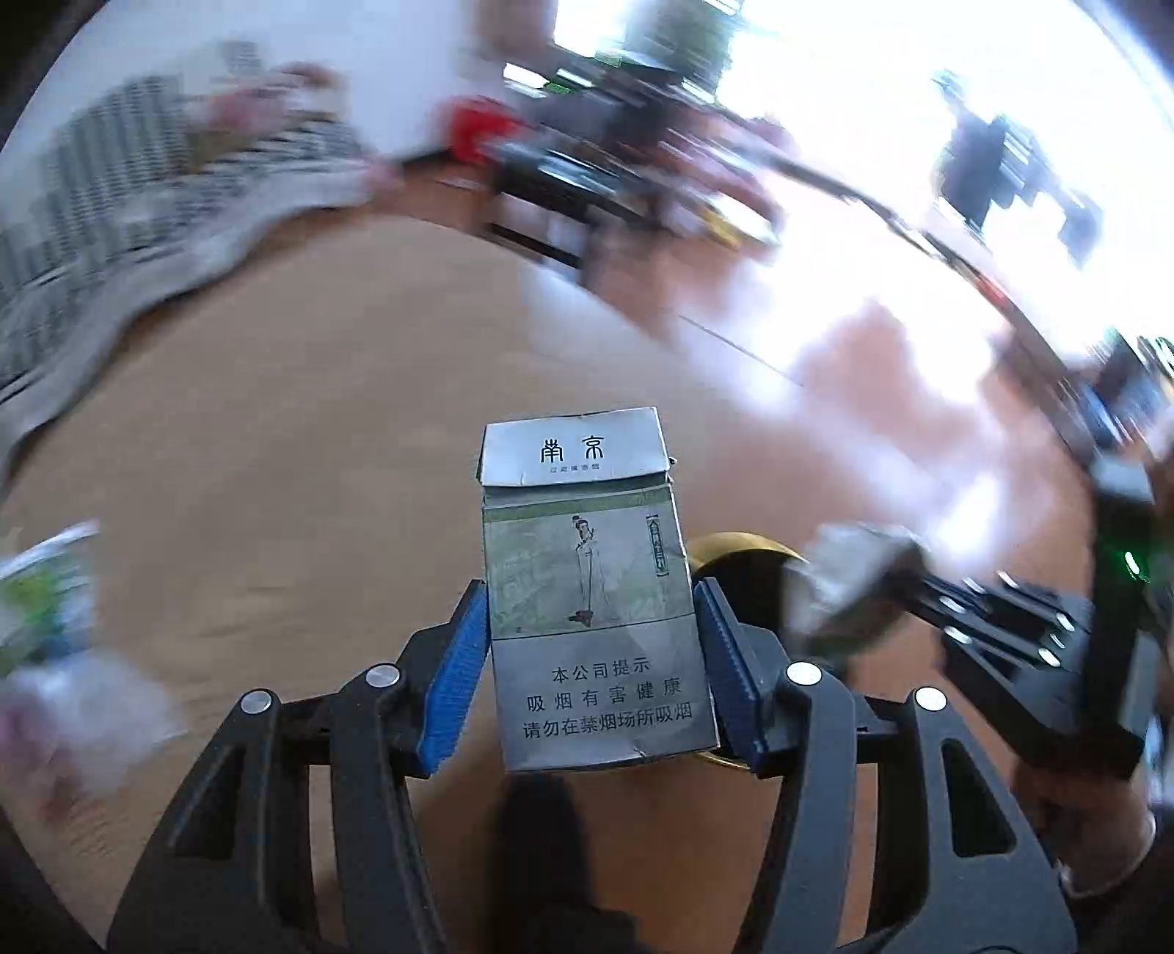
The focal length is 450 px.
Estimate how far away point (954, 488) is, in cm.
92.1
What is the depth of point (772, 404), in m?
0.97
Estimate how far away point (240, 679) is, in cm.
16.7
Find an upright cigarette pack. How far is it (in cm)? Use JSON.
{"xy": [594, 587], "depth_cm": 11.0}
